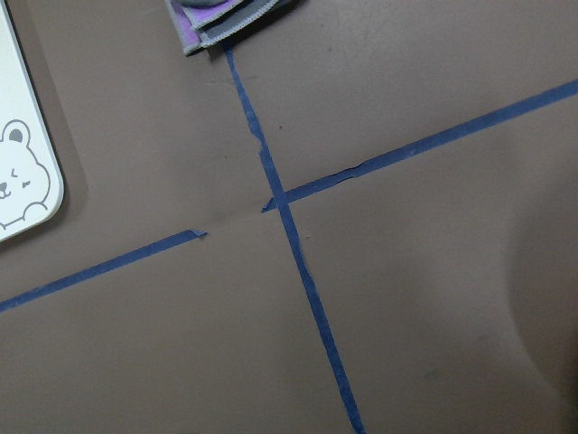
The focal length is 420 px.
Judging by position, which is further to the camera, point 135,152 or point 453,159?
point 135,152

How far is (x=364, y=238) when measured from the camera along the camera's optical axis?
0.34 m

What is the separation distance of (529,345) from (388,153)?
17.9cm

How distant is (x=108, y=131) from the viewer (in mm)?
393

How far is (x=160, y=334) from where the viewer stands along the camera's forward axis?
0.38 metres

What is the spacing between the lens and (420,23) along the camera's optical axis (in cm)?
32.6

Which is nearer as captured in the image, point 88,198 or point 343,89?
point 343,89

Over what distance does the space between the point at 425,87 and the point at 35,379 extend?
0.46m

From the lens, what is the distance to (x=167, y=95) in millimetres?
378

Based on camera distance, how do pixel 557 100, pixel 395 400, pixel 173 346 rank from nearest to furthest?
pixel 557 100 → pixel 395 400 → pixel 173 346

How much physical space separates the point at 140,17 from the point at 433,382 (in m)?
0.41

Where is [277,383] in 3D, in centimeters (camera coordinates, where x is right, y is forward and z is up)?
(-1.1, 35.7, -14.4)

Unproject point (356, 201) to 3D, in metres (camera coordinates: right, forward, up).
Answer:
(0.054, 0.339, 0.012)

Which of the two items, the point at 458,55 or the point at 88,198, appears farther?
the point at 88,198

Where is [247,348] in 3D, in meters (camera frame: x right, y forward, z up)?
(-0.037, 0.363, -0.116)

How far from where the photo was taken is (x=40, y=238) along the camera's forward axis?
41.3cm

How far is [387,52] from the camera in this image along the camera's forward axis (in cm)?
33.2

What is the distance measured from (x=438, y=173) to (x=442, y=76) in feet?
0.24

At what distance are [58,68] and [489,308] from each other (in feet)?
1.45

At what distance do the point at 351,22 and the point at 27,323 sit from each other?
418 millimetres

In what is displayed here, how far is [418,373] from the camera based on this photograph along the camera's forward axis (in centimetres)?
33.0

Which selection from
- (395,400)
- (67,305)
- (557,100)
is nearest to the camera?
(557,100)

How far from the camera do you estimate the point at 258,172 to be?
0.36m
